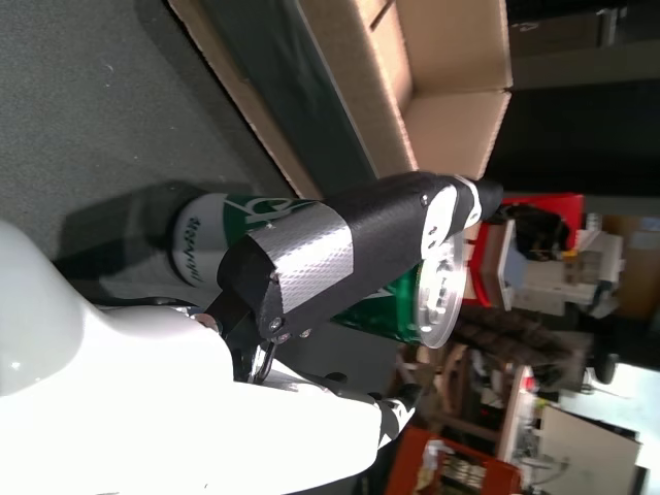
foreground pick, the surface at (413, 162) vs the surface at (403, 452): surface at (413, 162)
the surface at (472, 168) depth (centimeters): 32.0
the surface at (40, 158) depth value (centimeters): 15.0
